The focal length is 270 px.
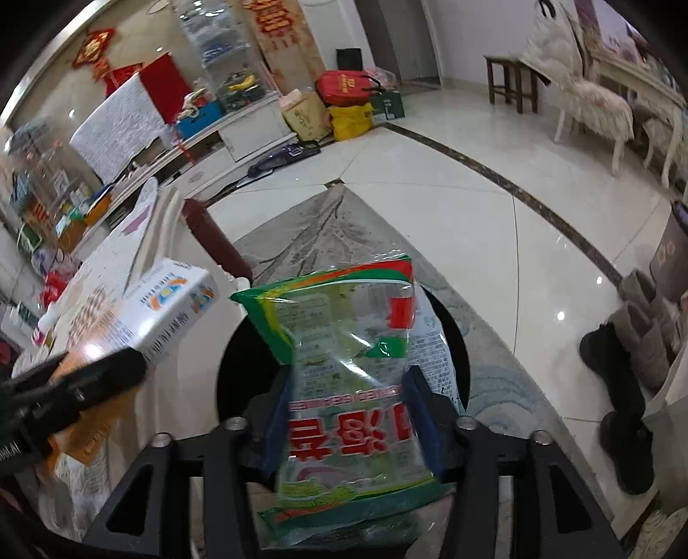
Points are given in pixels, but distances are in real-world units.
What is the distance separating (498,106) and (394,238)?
6.125ft

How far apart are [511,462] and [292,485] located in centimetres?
7.5

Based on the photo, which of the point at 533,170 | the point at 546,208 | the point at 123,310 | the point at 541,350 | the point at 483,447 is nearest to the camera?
the point at 483,447

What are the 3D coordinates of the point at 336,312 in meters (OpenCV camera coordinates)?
(-0.004, 0.003, 0.112)

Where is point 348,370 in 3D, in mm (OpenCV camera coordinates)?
(1, 25, 101)

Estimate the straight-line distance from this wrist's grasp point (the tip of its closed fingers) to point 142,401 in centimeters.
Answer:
17.1

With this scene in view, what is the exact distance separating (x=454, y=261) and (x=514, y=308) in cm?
22.5

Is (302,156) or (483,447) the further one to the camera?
(302,156)

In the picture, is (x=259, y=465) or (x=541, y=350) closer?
(x=259, y=465)

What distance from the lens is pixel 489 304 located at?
2.027 ft

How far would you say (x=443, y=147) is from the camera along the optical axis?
1131 millimetres

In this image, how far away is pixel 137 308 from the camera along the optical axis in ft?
0.385

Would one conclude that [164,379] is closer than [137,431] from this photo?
No

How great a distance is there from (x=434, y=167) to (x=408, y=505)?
1241mm

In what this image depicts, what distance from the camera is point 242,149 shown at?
53.74 inches

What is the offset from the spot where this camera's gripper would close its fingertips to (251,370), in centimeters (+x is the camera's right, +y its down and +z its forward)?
(-9.0, 2.4, 10.7)

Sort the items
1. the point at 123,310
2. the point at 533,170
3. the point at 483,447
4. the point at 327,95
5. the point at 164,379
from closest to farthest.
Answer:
1. the point at 483,447
2. the point at 123,310
3. the point at 164,379
4. the point at 533,170
5. the point at 327,95

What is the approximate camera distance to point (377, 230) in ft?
2.872

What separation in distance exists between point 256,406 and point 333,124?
5.841 feet

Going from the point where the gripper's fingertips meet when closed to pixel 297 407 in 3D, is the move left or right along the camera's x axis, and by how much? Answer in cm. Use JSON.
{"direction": "left", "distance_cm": 1.9}

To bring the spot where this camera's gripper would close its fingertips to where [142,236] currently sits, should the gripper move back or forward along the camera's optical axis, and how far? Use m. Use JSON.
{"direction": "forward", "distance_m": 0.159}

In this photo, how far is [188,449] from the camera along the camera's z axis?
64 mm

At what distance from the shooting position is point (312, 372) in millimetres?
101

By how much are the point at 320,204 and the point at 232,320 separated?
715mm

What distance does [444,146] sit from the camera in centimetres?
113.6

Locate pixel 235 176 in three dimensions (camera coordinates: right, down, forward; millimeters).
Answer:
(-709, -838, 1458)

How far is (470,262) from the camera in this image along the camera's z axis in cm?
70.3
